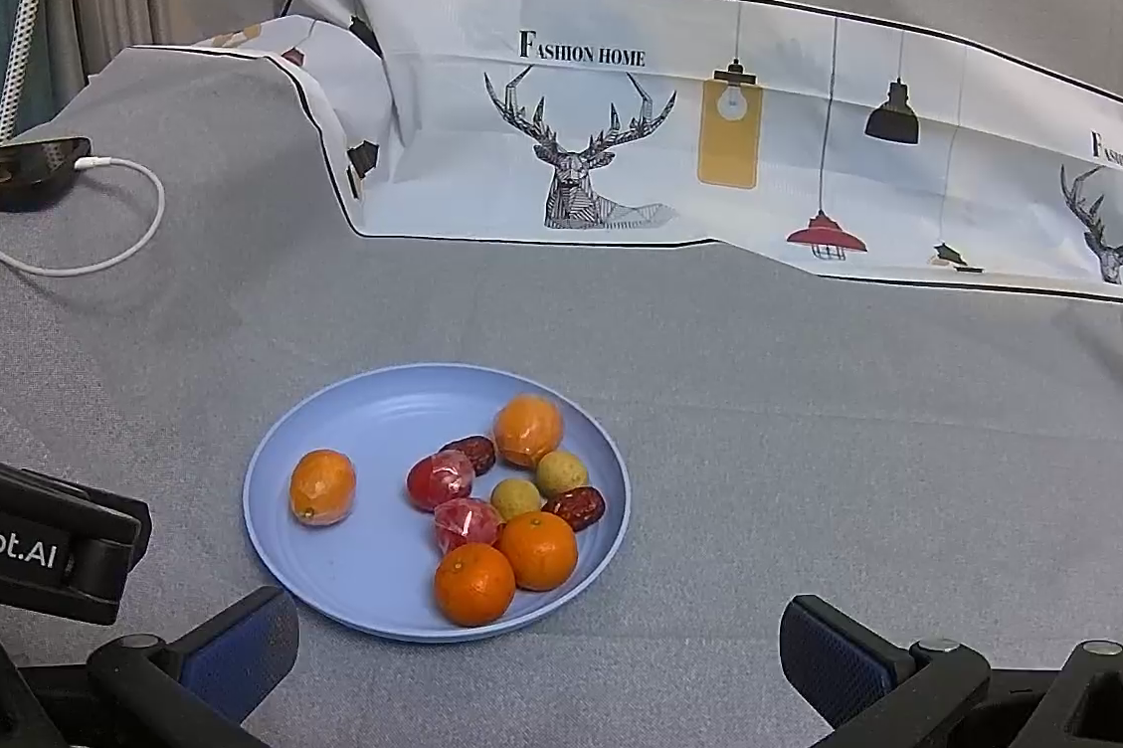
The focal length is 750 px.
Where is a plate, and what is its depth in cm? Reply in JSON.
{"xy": [361, 570], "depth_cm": 34.5}
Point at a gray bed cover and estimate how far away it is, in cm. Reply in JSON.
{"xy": [1020, 475], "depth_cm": 42.2}
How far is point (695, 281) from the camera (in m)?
0.58
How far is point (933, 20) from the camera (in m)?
0.57
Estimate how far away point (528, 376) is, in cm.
48.5
